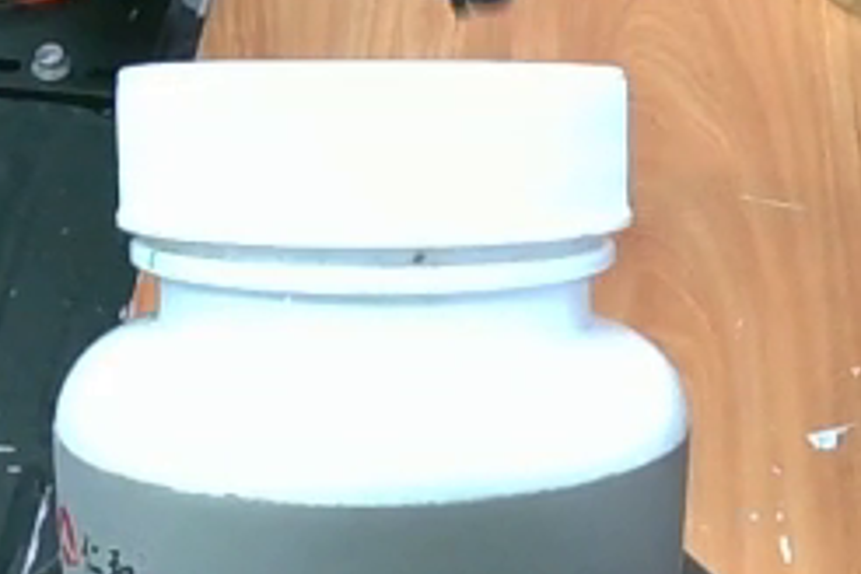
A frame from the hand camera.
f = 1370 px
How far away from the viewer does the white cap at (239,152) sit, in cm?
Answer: 8.9 cm
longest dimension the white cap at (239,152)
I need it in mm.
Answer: 35 mm
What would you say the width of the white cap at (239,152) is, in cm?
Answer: 1.2 cm
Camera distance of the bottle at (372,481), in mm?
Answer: 87 mm
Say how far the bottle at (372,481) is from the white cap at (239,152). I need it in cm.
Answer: 2.3 cm
